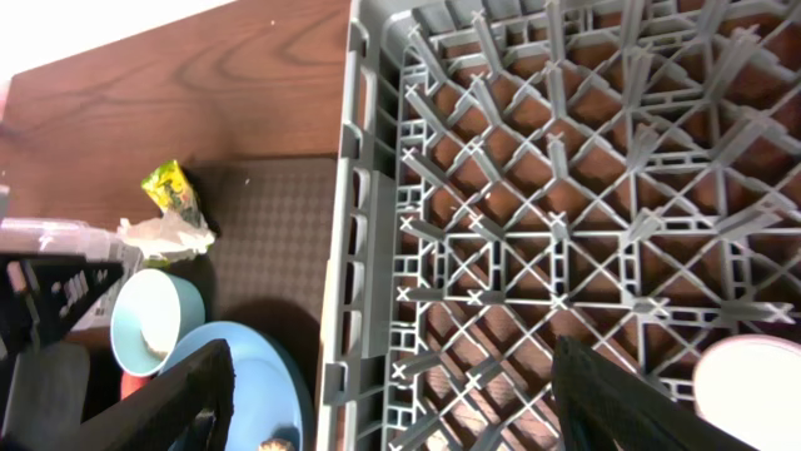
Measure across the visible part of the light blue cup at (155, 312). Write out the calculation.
Actual span ≈ 12.4 cm
Opposite edges: (115, 355), (185, 281)
Span in pixels = sqrt((185 - 115)^2 + (355 - 281)^2) = 102 px
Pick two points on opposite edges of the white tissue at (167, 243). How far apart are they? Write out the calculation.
Actual span ≈ 5.5 cm
Opposite edges: (163, 216), (170, 261)
Span in pixels = sqrt((170 - 163)^2 + (261 - 216)^2) = 46 px
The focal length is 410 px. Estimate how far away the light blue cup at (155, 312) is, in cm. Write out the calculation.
Depth = focal length * actual span / span in pixels = 410 * 12.4 / 102 = 49.8 cm
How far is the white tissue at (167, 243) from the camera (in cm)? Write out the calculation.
Depth = focal length * actual span / span in pixels = 410 * 5.5 / 46 = 49.0 cm
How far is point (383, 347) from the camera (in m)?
0.362
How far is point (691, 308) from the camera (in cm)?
28.2
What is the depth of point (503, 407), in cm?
33.3
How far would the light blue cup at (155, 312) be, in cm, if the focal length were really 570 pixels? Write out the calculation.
Depth = focal length * actual span / span in pixels = 570 * 12.4 / 102 = 69.3 cm
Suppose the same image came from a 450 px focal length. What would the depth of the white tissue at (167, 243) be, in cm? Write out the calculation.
Depth = focal length * actual span / span in pixels = 450 * 5.5 / 46 = 53.8 cm
